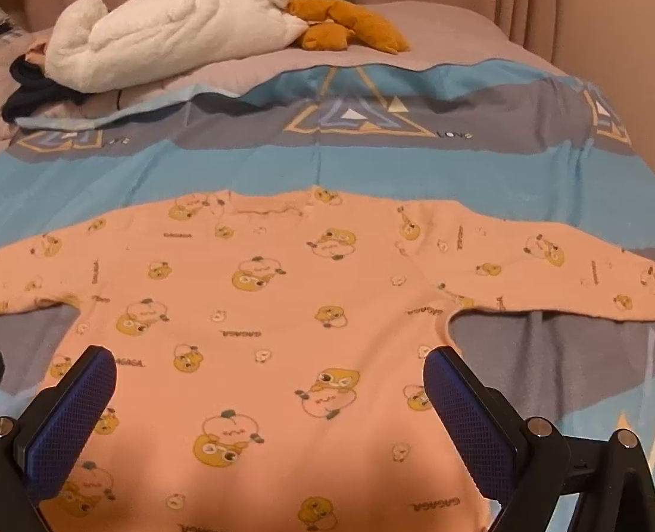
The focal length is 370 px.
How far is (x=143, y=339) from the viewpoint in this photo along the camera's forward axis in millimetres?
281

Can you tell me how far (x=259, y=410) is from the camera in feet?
0.810

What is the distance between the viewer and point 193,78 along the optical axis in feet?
1.941

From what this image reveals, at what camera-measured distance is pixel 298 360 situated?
0.277m

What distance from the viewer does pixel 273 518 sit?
0.192 metres

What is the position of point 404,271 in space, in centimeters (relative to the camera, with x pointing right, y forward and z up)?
(7.3, 34.1, -0.6)

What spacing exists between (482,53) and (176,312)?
2.810 ft

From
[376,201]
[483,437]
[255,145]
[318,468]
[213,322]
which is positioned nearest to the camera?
[483,437]

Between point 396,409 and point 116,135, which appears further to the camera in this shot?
point 116,135

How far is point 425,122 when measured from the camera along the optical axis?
0.575m

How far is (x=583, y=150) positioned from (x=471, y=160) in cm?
22.6

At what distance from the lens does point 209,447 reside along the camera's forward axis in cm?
22.4

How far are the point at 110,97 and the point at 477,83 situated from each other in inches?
28.65

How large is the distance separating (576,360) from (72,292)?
0.485 m

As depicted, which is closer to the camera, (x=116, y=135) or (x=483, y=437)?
(x=483, y=437)

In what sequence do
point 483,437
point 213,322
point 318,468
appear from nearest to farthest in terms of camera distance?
point 483,437, point 318,468, point 213,322

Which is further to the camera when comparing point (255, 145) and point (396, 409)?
point (255, 145)

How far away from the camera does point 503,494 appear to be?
66 millimetres

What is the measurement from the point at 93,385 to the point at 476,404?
0.346ft

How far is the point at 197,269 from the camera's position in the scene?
344 mm

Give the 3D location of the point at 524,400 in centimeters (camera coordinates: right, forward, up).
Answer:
(15.5, 24.2, -10.4)

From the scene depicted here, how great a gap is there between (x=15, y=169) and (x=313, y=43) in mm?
675

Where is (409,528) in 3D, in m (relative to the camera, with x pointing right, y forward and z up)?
(0.060, 0.189, -0.168)
